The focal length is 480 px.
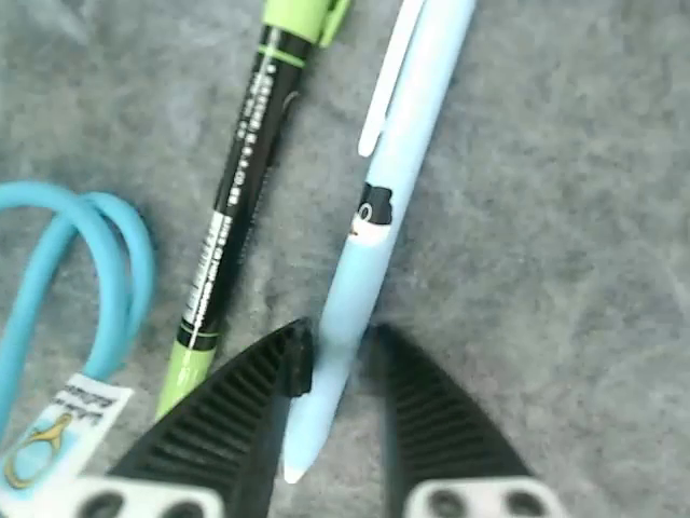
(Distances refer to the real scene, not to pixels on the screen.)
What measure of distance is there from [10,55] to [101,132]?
0.095 feet

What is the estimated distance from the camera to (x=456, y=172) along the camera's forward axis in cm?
11.3

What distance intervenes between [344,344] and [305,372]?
0.01 m

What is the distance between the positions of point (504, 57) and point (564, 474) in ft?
0.34

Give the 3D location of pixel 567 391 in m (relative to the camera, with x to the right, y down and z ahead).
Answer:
(0.054, 0.033, 0.123)

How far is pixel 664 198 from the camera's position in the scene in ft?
0.36

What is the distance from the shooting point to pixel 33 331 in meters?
0.13

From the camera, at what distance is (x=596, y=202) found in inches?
4.40

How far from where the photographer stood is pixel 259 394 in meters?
0.10

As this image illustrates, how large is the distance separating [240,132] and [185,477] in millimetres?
71

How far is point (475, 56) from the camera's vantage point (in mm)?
108

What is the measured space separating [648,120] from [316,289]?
0.279 feet

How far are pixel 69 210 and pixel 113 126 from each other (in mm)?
23

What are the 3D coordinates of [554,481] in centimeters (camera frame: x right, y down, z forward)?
(5.3, 5.9, 12.9)

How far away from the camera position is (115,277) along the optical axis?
0.392 feet

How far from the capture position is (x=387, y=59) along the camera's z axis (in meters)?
0.11

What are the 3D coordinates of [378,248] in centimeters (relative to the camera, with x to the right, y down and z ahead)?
(0.6, -0.3, 11.5)

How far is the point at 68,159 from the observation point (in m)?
0.12
